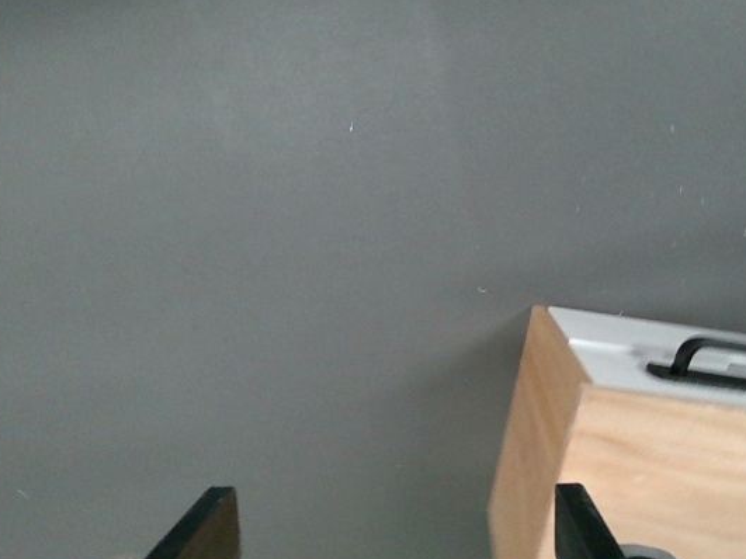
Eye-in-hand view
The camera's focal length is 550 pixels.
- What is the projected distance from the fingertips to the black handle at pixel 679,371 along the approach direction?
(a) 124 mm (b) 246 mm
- (b)
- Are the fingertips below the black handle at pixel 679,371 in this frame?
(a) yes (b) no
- (a)
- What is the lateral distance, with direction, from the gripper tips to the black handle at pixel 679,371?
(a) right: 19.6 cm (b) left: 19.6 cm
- (a)
